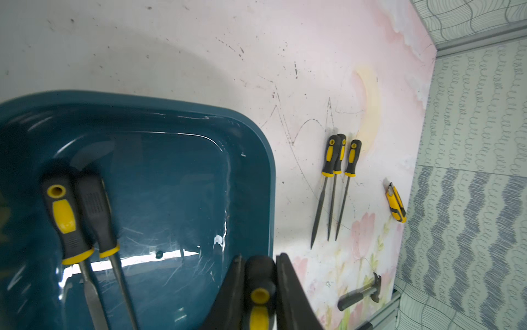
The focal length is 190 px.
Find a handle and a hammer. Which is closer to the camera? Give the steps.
Handle: pixel (55, 183), depth: about 11.9 cm
Hammer: pixel (350, 298), depth: about 39.5 cm
Compare the depths: 11.9 < 39.5
Closer to the camera: handle
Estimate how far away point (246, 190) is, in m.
0.186
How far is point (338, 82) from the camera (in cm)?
29.8
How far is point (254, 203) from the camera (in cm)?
17.6
